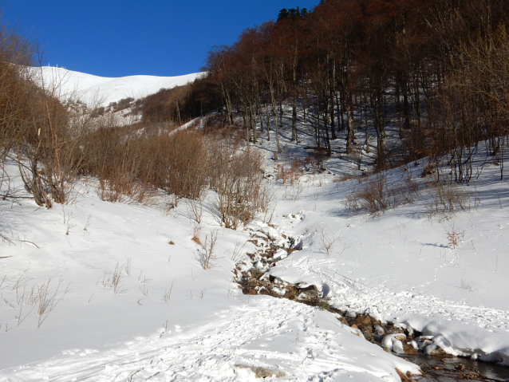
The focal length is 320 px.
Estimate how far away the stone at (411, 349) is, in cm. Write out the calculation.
Edges: (403, 349), (418, 349)
Real size: about 24.4 cm
Size in the image = 418 - 403 = 15 px
Distance from the camera = focal length * real size / size in the image = 320 * 24.4 / 15 = 520.5 cm
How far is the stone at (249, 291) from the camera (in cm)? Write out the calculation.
Edges: (242, 290), (258, 291)
Real size: about 35.8 cm
Size in the image = sqrt((258 - 242)^2 + (291 - 290)^2) = 16 px
Distance from the camera = focal length * real size / size in the image = 320 * 35.8 / 16 = 716.0 cm
